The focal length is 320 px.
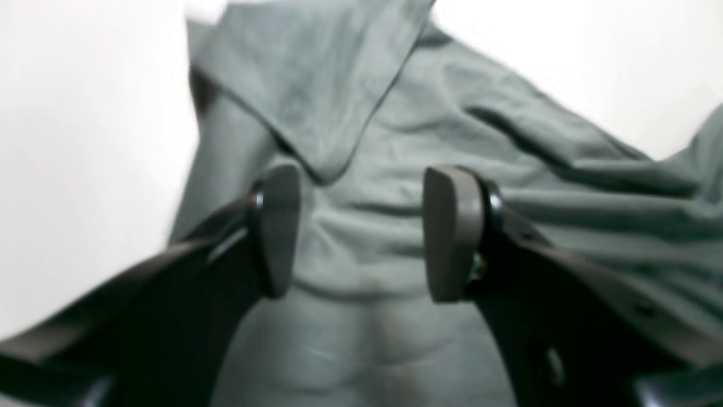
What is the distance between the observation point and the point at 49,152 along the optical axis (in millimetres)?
188

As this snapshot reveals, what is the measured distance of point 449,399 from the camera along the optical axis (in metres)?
0.18

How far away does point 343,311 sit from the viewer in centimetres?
19.0

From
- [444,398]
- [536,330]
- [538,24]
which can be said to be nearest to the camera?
[536,330]

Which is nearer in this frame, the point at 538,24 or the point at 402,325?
the point at 402,325

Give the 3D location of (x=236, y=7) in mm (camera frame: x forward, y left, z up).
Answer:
(226, 88, 138)

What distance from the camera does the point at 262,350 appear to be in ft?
0.59

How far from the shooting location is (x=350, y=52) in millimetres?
233

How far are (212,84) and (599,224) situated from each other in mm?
281

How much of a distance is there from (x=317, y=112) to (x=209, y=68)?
0.252 ft

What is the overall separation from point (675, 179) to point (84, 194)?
15.40 inches

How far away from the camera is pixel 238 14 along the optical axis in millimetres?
225

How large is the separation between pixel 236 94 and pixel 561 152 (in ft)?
0.73

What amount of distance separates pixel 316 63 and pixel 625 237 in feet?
0.82

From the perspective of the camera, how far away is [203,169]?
0.19 m

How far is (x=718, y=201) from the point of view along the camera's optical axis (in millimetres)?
227

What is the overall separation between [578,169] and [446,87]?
0.11 meters

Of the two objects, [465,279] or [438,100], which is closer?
[465,279]

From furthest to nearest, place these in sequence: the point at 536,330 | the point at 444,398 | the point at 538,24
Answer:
1. the point at 538,24
2. the point at 444,398
3. the point at 536,330

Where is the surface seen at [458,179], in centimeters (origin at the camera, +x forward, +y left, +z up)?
(8.6, -2.6, 0.6)

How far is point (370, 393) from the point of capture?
7.24 inches

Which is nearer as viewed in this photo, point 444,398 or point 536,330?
point 536,330

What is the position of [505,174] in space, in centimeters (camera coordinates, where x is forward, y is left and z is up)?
(22.3, -10.1, 2.0)
